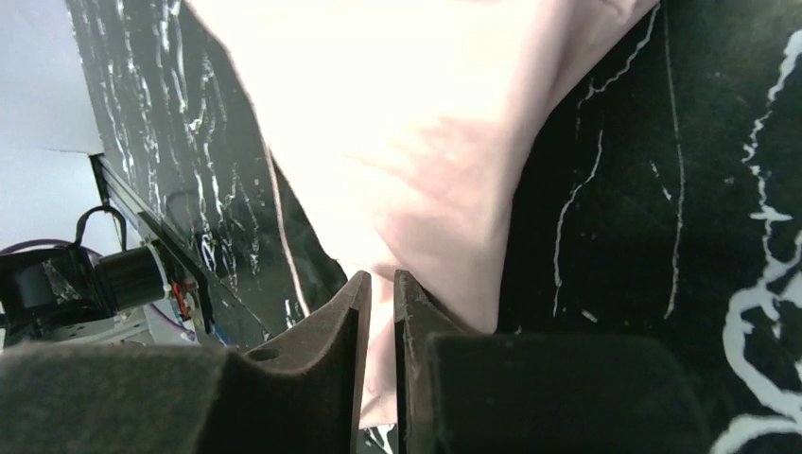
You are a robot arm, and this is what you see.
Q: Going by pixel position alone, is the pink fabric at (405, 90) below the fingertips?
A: no
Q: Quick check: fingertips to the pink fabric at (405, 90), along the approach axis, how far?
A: 2.4 centimeters
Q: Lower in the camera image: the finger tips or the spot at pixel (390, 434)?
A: the spot at pixel (390, 434)
